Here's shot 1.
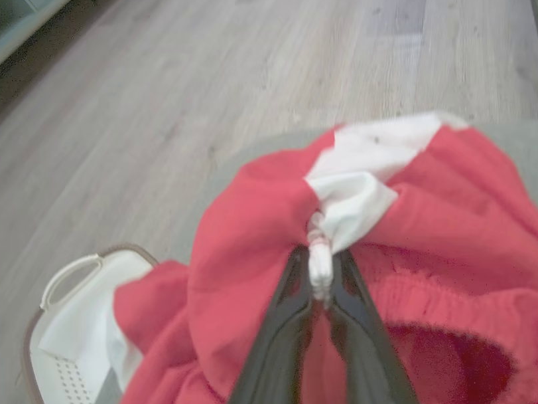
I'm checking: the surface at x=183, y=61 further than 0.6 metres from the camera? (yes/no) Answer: Yes.
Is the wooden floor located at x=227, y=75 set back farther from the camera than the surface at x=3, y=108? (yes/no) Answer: No.
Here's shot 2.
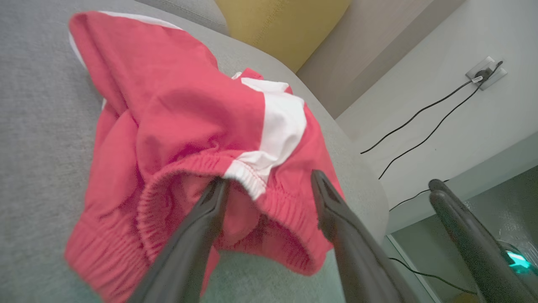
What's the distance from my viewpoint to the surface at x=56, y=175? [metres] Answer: 0.10 metres.
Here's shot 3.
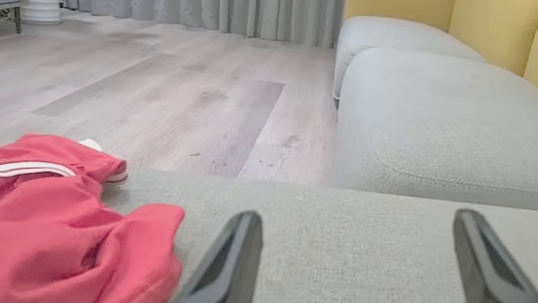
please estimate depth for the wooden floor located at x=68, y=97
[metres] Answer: 1.94 metres.
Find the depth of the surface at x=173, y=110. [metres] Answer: 1.91 metres.
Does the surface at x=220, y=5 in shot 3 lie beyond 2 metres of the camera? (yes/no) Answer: Yes.
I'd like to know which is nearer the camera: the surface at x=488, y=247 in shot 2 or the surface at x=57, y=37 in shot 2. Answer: The surface at x=488, y=247 in shot 2.
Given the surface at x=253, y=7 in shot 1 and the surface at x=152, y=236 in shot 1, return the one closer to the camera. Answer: The surface at x=152, y=236 in shot 1.
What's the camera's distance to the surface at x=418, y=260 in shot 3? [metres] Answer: 0.34 metres.
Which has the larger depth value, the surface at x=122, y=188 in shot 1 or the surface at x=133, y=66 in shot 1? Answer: The surface at x=133, y=66 in shot 1.
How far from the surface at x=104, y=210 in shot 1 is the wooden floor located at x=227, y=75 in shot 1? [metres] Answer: 0.62 metres.
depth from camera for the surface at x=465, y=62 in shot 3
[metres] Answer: 1.39 metres.
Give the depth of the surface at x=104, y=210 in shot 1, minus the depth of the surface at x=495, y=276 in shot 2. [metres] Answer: 0.92 metres.
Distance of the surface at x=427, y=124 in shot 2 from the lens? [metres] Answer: 0.80 metres.
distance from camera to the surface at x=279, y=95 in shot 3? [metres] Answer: 2.27 metres.
